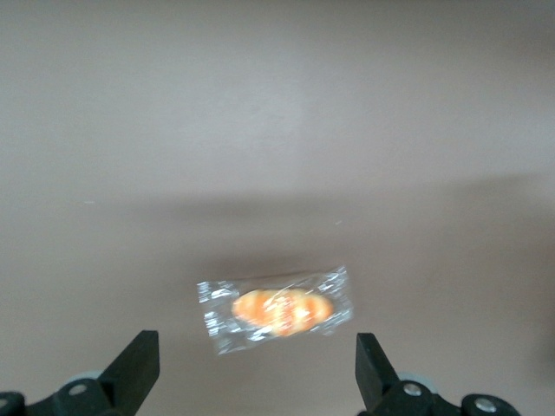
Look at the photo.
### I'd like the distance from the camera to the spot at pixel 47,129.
42.1 cm.

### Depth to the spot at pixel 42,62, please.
40.8 cm.

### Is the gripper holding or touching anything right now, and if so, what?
Nothing; the fingers are open

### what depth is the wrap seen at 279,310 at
46.2 cm.

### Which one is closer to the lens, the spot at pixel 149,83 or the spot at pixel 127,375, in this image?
The spot at pixel 127,375.

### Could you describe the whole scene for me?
A small golden-orange item, which looks like a bread roll or pastry, lies in clear plastic packaging on a plain grayish surface. Two black gripper fingers reach in from the bottom corners of the view. The rest of the surface is mostly empty, with soft shadows across it.

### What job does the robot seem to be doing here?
Probably picking up a packaged food item

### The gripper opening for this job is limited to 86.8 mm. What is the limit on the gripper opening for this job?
The gripper opening is limited to 86.8 mm.

